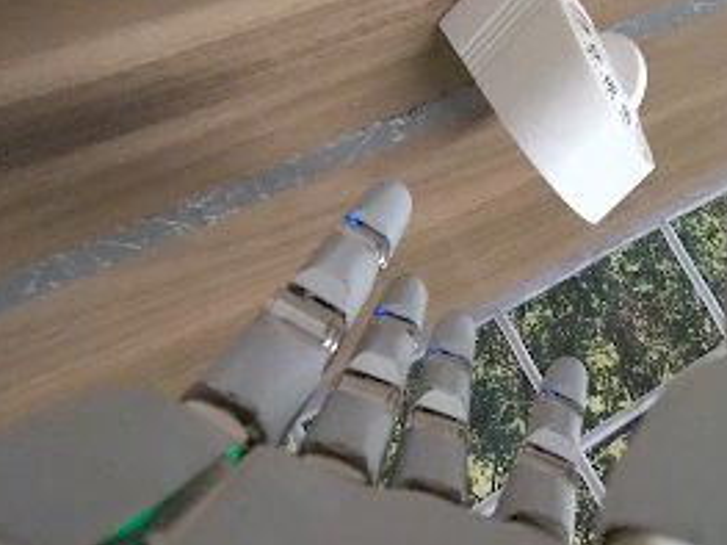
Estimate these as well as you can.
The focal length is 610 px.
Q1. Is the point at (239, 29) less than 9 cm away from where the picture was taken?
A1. no

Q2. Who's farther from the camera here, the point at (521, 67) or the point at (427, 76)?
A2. It would be the point at (427, 76).

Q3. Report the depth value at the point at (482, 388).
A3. Somewhere near 52.2 cm.

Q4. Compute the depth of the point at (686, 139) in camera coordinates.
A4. The camera is 47.8 cm from the point at (686, 139).

